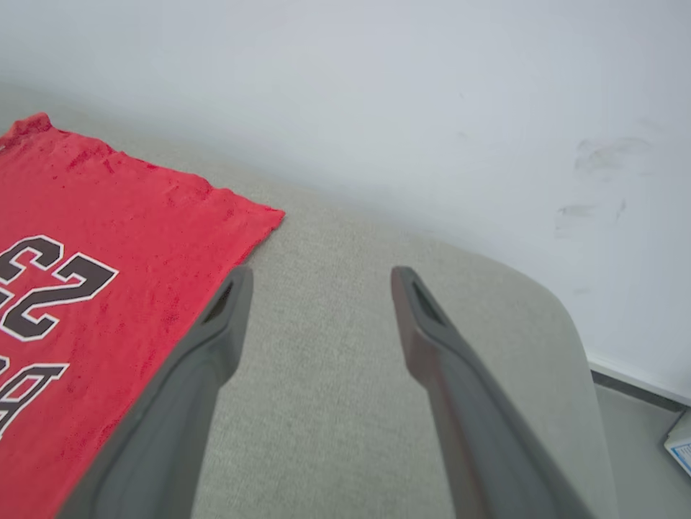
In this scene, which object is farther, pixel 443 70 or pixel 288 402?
pixel 443 70

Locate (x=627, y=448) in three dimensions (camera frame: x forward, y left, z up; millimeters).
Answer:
(762, -596, -400)

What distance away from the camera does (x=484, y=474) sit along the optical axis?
0.194 ft

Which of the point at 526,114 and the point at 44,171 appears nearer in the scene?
the point at 44,171

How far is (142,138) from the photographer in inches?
17.12

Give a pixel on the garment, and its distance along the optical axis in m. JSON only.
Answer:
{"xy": [37, 238], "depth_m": 0.289}

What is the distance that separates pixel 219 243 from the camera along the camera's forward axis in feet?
1.120

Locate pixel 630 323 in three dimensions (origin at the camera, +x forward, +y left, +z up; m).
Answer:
(0.675, -0.527, -0.118)

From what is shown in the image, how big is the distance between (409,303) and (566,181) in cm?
53.8

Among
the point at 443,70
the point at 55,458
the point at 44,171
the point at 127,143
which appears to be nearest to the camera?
the point at 55,458

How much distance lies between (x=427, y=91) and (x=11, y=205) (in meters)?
0.500

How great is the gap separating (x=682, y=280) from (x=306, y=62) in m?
0.683

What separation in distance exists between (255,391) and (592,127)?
1.681ft

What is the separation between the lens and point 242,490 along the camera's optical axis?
0.737 ft

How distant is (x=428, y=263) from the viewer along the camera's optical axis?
0.418 metres

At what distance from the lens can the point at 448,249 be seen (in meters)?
0.456

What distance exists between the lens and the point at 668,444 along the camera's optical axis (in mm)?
779

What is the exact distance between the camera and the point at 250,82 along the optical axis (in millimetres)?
527
